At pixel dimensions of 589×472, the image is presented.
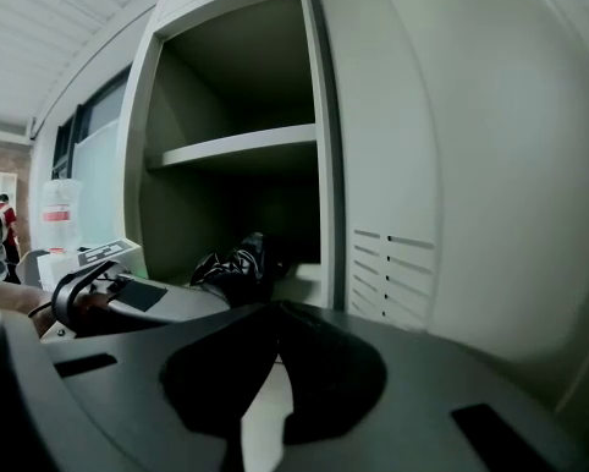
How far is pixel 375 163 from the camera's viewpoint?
3.74 inches

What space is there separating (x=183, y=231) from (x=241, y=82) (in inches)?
13.83

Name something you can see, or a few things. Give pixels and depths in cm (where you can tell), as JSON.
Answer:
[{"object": "umbrella", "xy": [237, 267]}, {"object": "shelf", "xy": [240, 144], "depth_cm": 19.5}]

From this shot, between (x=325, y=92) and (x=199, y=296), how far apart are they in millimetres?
173

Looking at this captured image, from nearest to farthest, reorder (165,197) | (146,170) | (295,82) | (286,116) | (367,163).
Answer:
(367,163), (146,170), (165,197), (295,82), (286,116)

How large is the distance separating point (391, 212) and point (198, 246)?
361 millimetres

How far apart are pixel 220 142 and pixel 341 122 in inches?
5.92

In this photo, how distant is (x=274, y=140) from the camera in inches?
7.37

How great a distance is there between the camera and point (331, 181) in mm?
133

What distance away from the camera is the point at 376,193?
0.099 metres

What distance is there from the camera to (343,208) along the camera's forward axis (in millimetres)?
142

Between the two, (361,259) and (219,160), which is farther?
(219,160)

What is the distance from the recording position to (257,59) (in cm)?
24.9

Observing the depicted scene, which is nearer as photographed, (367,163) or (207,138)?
(367,163)

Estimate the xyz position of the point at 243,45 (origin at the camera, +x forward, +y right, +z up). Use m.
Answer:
(0.210, -0.085, 0.324)

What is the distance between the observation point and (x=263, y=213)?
1.785 feet

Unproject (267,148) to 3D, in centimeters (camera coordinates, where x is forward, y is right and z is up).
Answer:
(19.9, -3.2, 10.2)

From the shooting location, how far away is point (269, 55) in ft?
0.798
